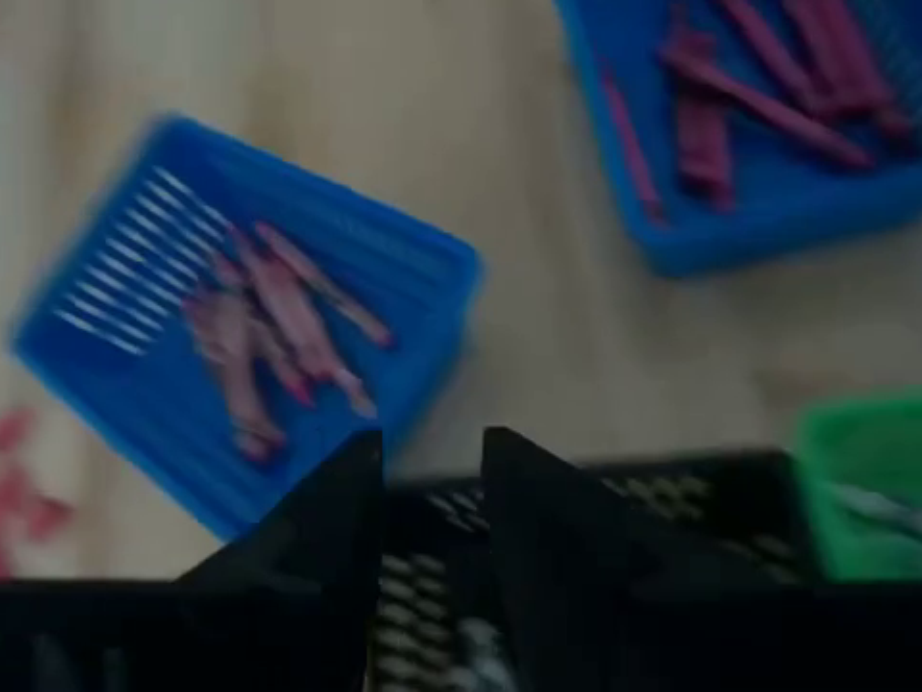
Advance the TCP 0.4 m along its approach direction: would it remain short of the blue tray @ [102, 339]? no
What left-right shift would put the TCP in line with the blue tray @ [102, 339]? left 0.131 m
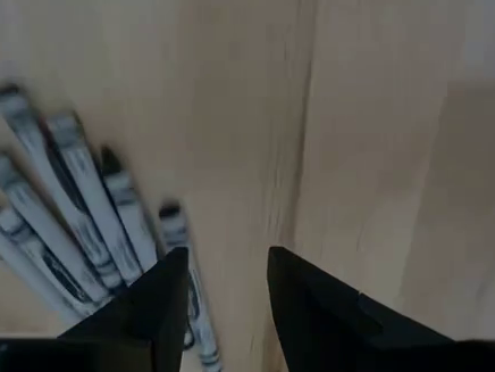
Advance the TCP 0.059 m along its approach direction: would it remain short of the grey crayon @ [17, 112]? no
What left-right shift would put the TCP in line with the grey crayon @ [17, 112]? left 0.069 m
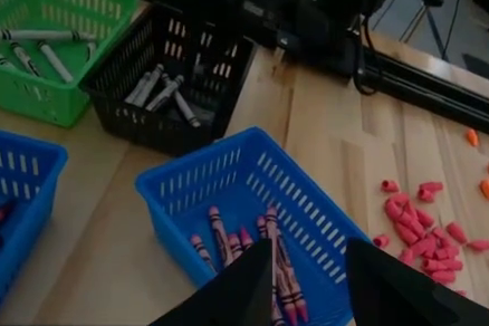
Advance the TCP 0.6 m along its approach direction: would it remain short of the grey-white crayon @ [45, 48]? no
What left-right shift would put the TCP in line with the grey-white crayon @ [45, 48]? left 0.223 m
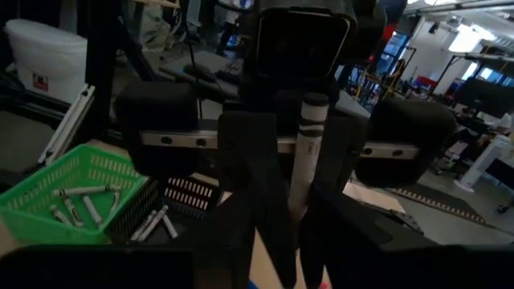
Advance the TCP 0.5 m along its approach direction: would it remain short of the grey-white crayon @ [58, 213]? no
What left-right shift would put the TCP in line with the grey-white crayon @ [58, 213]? left 0.271 m
